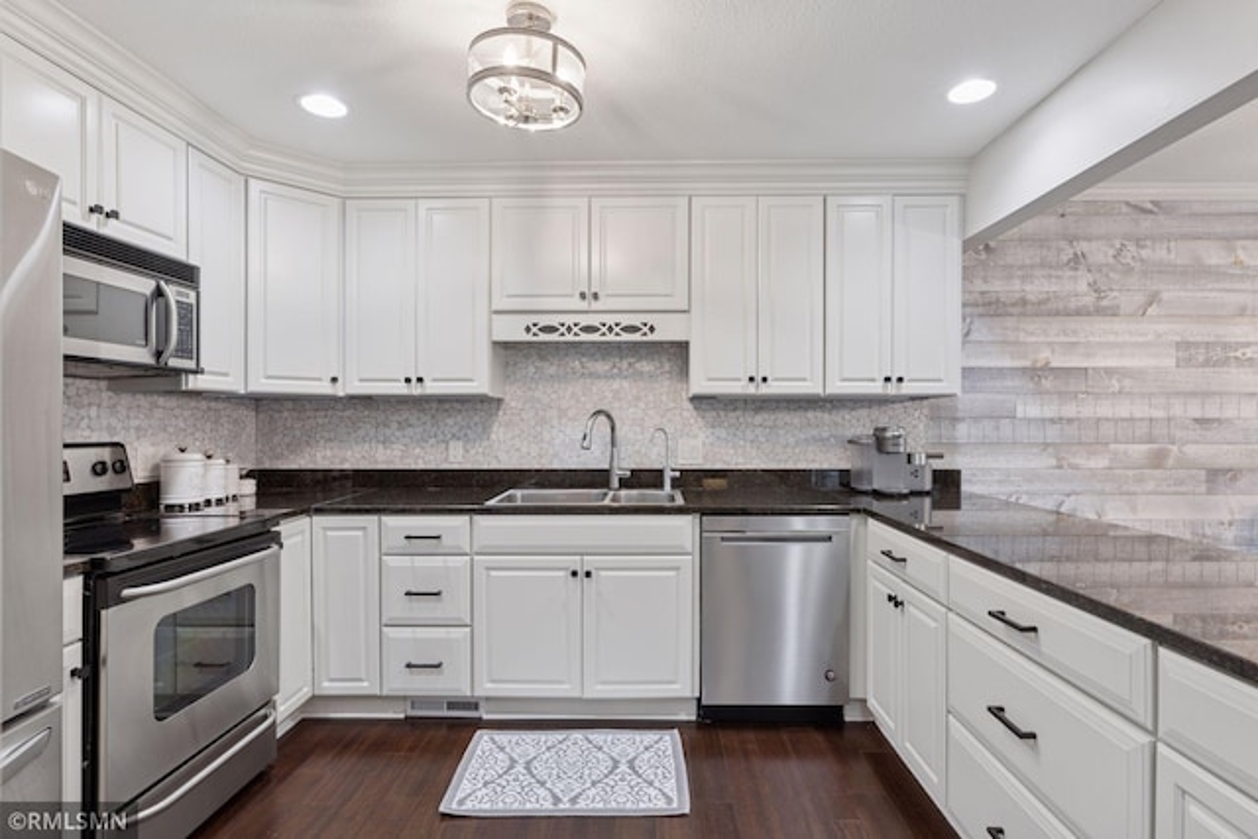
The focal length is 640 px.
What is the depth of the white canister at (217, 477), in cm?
257.6
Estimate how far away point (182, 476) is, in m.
2.439
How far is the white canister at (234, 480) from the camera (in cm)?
270.9
